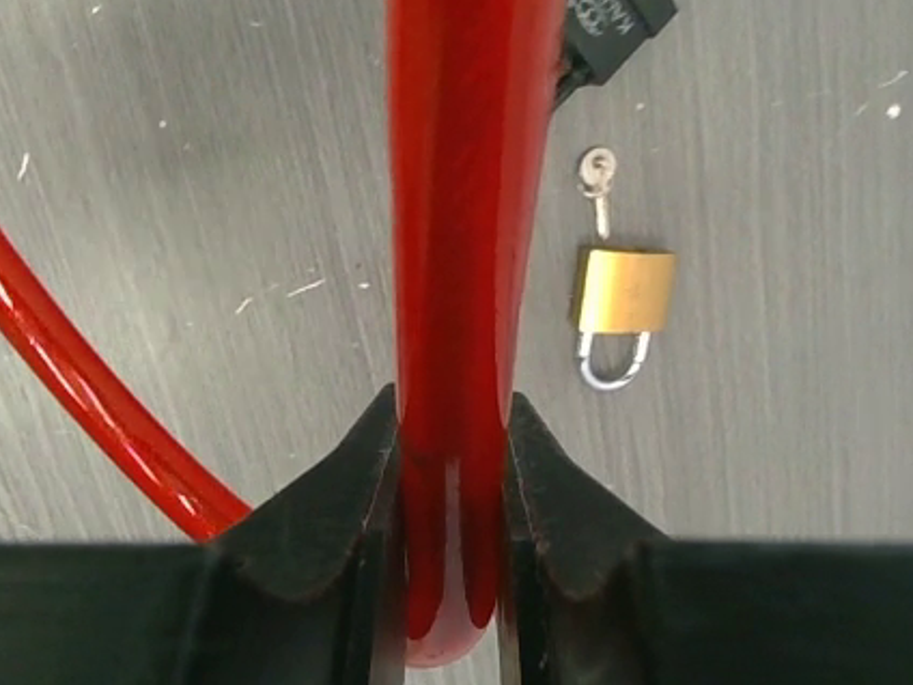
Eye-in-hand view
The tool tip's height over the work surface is 21.2 centimetres.
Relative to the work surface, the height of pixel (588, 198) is 0.0 centimetres.
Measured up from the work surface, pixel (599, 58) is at 2.3 centimetres.
